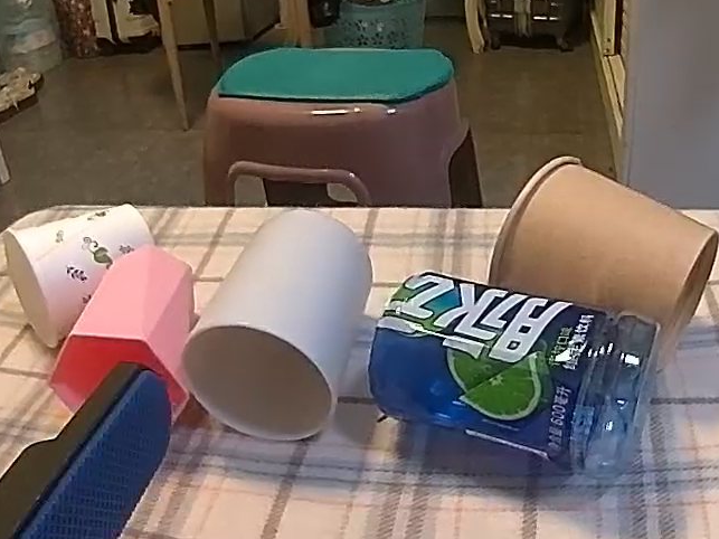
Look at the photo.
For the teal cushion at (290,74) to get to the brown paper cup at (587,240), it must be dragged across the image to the right.
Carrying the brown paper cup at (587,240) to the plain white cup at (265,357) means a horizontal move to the left in the frame.
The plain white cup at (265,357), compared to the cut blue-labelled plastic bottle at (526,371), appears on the left side in the image.
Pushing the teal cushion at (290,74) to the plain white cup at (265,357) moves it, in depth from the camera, closer
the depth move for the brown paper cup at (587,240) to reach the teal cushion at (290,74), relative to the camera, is farther
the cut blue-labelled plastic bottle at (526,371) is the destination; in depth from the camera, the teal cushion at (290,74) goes closer
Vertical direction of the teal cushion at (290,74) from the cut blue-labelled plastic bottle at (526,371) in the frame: up
